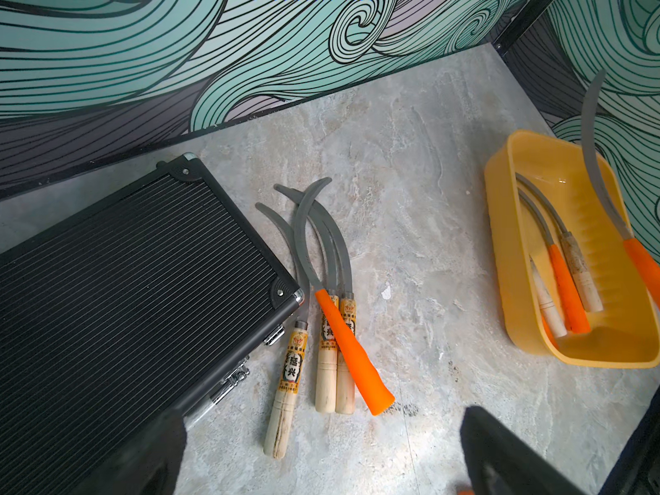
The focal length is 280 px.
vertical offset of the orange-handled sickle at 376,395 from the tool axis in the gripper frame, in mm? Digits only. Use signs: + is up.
-182

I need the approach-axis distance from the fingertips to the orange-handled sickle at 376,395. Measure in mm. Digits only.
152

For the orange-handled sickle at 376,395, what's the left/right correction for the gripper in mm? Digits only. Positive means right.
60

